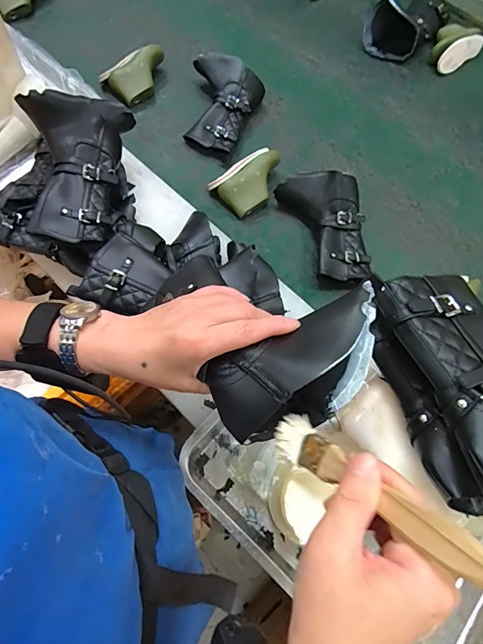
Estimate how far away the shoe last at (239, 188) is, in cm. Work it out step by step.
Edges: (218, 199), (278, 153)
Actual size ≈ 13.3 cm
Size in pixels = √((278 - 218)² + (199 - 153)²) = 76 px
Focal length ≈ 380 px
Depth = focal length × actual size / size in pixels = 380 × 13.3 / 76 = 66.5 cm
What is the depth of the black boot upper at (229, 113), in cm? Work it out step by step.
Edges: (239, 58), (197, 149)
Actual size ≈ 19.2 cm
Size in pixels = √((239 - 197)² + (149 - 58)²) = 100 px
Depth = focal length × actual size / size in pixels = 380 × 19.2 / 100 = 73.0 cm
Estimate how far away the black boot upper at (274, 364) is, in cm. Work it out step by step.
Edges: (198, 378), (369, 293)
Actual size ≈ 13.8 cm
Size in pixels = √((369 - 198)² + (378 - 293)²) = 191 px
Depth = focal length × actual size / size in pixels = 380 × 13.8 / 191 = 27.5 cm
